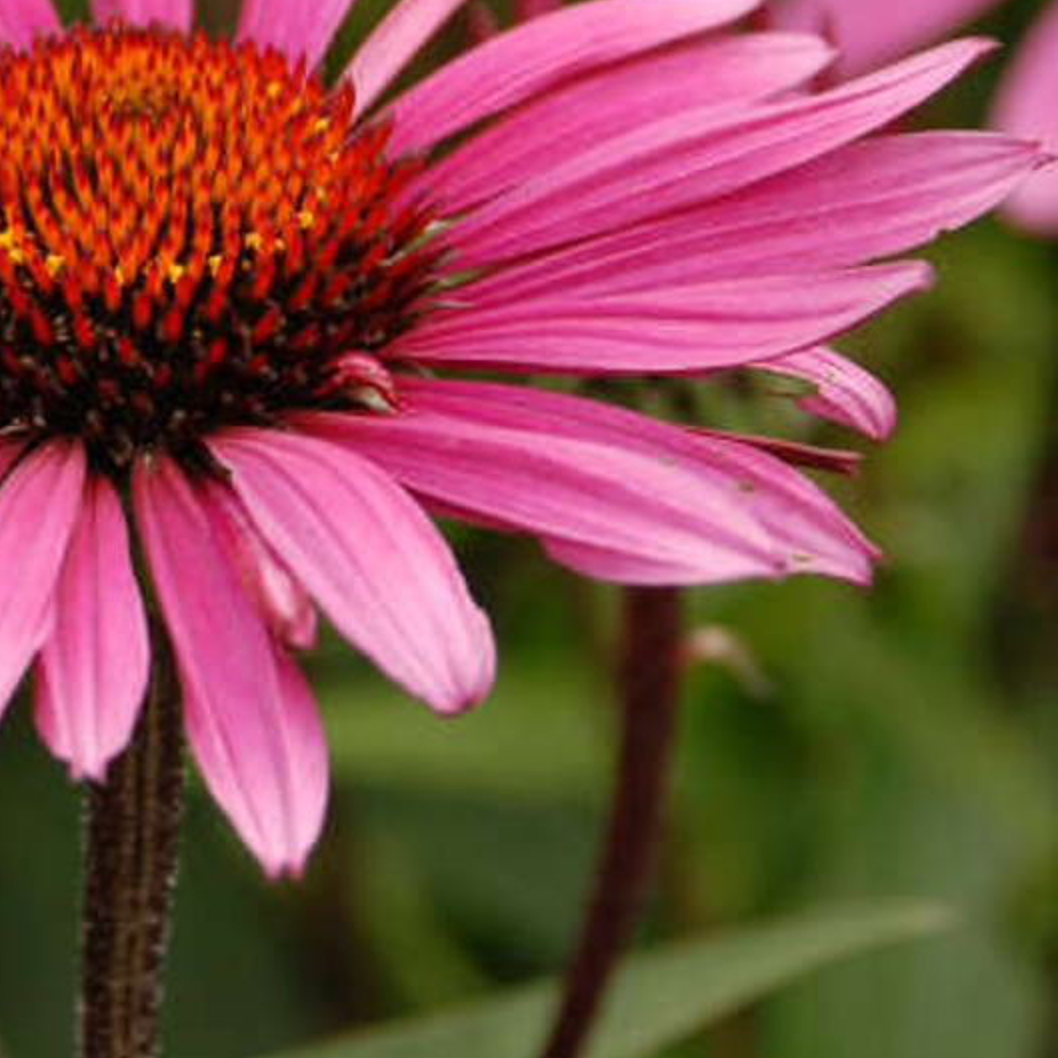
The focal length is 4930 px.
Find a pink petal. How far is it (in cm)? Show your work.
Position in the image: (603, 483)
Edge pixels: (307, 419), (871, 551)
Apparent size = √((871 − 307)² + (551 − 419)²) = 579 px
Physical size ≈ 3.3 cm
Distance = focal length × physical size / apparent size = 4930 × 3.3 / 579 = 28.1 cm
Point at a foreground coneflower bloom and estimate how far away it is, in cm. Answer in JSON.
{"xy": [133, 273], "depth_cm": 31.3}
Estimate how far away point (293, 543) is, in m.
0.28
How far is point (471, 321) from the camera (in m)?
0.31
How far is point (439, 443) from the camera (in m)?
0.29
